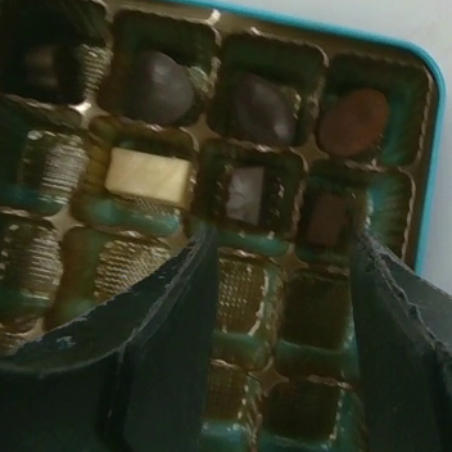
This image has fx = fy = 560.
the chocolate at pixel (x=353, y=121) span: 0.032m.
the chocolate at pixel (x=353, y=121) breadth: 0.023m.
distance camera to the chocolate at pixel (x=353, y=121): 0.223m.
